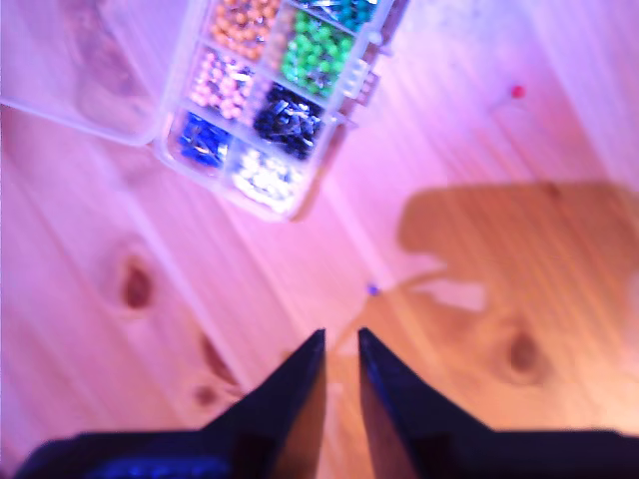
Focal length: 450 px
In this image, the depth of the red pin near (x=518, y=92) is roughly 6.2 in.
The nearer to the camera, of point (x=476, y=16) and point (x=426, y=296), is point (x=476, y=16).
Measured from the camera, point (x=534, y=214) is 6.6 in away.
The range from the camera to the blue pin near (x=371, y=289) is 7.7 in.
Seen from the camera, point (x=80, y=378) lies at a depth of 10.4 in.
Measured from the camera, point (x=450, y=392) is 7.8 in away.
